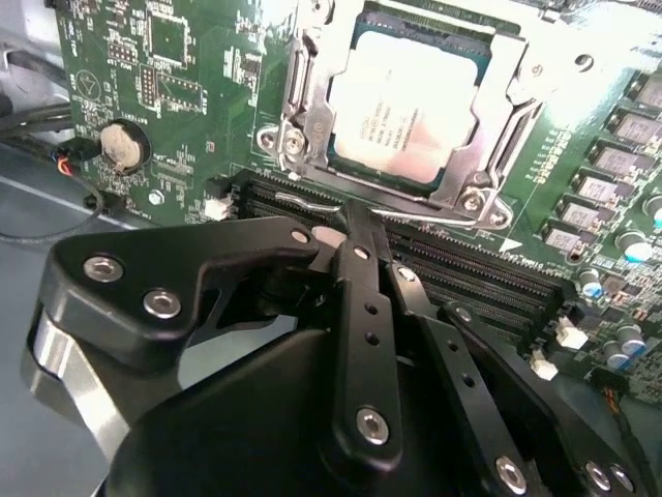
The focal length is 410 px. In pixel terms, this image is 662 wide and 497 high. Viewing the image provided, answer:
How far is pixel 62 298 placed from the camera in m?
0.065

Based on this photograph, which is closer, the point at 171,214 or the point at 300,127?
the point at 300,127

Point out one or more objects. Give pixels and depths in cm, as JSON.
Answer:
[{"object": "socket", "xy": [399, 110], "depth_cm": 13.7}]

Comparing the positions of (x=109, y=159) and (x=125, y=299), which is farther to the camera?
(x=109, y=159)

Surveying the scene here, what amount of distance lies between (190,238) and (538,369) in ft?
0.484

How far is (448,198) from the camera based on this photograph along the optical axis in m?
0.150

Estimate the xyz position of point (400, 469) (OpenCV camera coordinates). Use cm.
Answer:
(1.2, 3.6, 6.6)

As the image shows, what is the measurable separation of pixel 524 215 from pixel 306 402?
4.68 inches

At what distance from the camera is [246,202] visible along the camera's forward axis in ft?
0.580

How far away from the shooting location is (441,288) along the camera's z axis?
6.99 inches

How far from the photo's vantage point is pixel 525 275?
162mm

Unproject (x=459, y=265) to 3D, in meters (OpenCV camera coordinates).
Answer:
(0.054, 0.008, 0.169)

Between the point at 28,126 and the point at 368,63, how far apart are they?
18.4 cm

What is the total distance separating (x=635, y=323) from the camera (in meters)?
0.163

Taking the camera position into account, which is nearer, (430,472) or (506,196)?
(430,472)

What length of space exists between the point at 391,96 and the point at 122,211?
0.151 meters

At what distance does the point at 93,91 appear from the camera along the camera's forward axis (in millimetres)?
178

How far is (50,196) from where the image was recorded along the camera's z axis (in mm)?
211
